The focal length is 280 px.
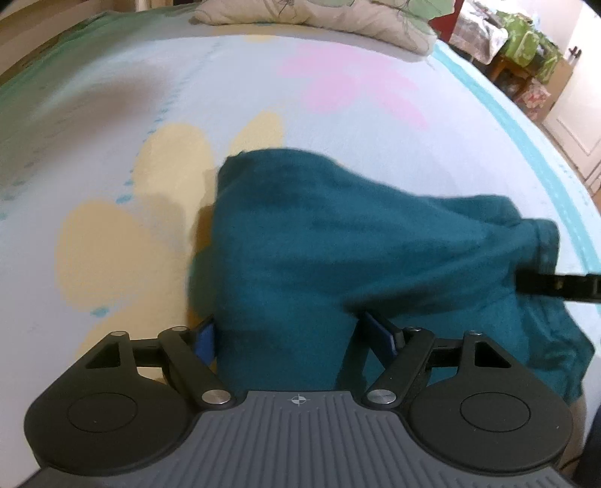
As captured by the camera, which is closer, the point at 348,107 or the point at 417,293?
the point at 417,293

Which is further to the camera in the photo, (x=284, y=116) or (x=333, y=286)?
(x=284, y=116)

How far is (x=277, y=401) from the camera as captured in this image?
0.060 m

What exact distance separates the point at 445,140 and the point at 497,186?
8.7 centimetres

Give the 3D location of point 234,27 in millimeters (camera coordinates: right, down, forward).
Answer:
(-132, -514, 486)

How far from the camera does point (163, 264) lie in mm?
161

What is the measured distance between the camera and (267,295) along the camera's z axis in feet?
0.421

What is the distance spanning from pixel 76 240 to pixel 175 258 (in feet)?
0.272

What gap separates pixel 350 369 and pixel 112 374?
0.107m

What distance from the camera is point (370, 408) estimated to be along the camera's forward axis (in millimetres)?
57

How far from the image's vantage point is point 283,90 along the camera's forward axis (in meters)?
0.303

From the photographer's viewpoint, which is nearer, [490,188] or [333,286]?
[333,286]

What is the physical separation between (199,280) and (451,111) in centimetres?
44.1

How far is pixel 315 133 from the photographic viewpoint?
255 mm

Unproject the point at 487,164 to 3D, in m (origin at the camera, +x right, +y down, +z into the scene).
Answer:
(0.251, -0.110, 0.285)

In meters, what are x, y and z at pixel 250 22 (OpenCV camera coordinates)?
(-0.099, -0.549, 0.506)

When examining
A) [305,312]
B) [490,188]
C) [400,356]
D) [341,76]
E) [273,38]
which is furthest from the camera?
[273,38]

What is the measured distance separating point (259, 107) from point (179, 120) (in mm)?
86

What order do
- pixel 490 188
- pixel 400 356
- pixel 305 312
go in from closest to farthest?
pixel 400 356
pixel 305 312
pixel 490 188

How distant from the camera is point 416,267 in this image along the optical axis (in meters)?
0.144

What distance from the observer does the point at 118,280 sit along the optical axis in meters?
0.150

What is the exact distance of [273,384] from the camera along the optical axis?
0.118 m

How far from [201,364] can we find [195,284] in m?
0.088
